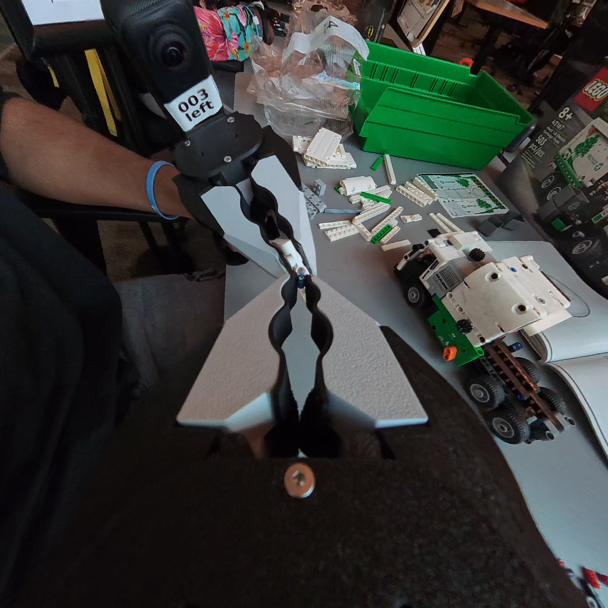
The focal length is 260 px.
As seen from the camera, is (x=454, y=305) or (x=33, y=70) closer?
(x=454, y=305)

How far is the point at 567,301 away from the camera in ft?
0.698

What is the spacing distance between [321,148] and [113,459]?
45.9 cm

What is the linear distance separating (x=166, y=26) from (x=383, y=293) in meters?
0.277

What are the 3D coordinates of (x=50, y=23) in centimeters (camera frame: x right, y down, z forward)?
(-28.5, -31.6, 28.7)

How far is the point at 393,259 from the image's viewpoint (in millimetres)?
342

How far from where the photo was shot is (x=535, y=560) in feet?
0.140

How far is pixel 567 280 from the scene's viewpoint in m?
0.380

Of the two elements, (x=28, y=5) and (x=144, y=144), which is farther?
(x=144, y=144)

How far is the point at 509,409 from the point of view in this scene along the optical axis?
0.228m

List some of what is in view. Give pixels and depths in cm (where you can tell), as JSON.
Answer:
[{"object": "sticker sheet", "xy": [460, 194], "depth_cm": 46.3}, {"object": "green bin", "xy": [434, 111], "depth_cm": 41.7}, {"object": "open booklet", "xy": [579, 335], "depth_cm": 30.7}, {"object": "blue pin", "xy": [300, 281]}, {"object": "white beam", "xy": [291, 255], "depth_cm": 16.0}]

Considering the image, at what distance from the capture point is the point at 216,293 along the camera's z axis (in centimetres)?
43.3

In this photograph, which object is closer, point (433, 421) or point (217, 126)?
point (433, 421)

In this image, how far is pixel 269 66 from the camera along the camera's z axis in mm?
509

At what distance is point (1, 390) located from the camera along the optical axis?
0.205 metres

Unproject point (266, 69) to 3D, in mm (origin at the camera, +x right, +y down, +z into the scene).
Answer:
(-73, -455, 495)

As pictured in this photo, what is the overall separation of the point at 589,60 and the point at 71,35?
5.907 feet

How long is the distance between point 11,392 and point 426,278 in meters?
0.389
